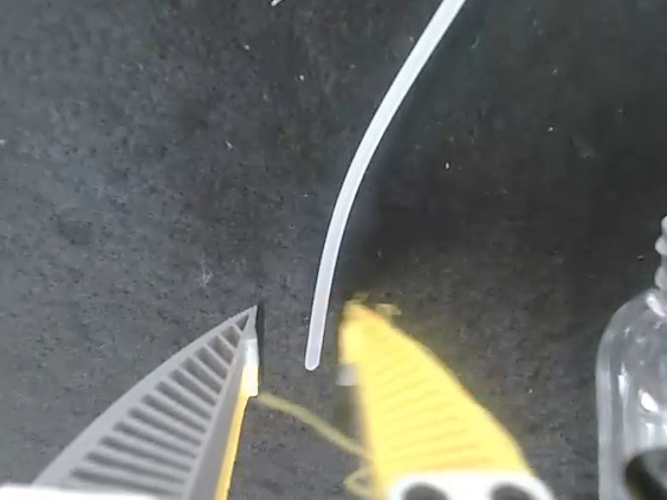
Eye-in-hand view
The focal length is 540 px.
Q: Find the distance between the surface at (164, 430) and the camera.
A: ~8.9 centimetres
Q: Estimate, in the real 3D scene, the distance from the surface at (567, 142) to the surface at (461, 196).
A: ~2.4 centimetres
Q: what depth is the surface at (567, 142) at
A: ~11.3 centimetres
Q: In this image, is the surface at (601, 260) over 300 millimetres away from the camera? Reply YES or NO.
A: NO
